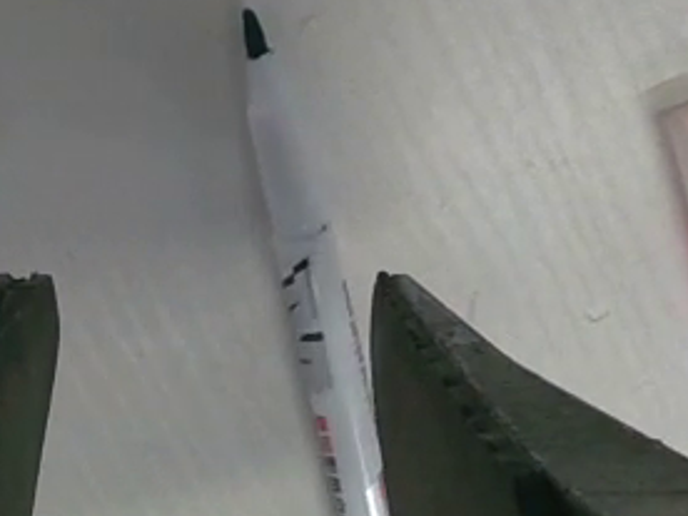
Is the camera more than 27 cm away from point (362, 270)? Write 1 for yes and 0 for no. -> 0
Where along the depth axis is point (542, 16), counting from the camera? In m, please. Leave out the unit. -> 0.158
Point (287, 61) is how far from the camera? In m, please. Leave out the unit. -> 0.156
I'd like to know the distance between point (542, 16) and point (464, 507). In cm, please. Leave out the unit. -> 8.5
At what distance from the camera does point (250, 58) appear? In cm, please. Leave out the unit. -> 15.5
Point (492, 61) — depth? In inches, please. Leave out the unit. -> 6.3
